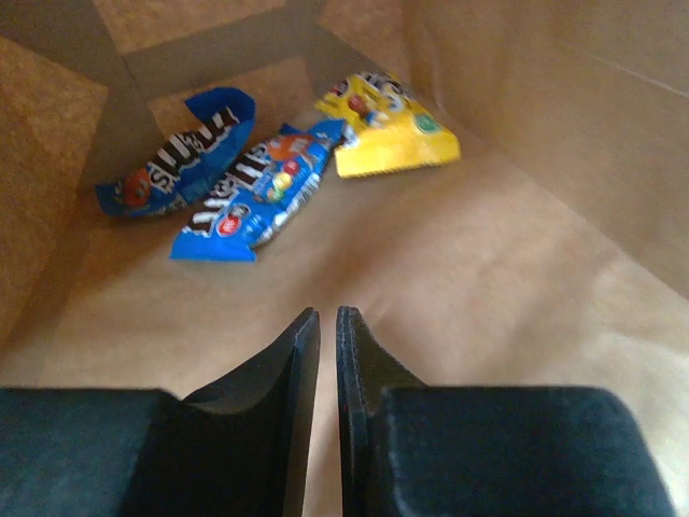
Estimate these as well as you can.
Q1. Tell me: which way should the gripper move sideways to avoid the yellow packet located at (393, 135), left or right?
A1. Left.

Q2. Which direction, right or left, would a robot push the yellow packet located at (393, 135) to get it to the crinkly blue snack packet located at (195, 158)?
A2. Left.

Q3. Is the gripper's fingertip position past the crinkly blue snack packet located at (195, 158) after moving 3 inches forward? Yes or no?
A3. No.

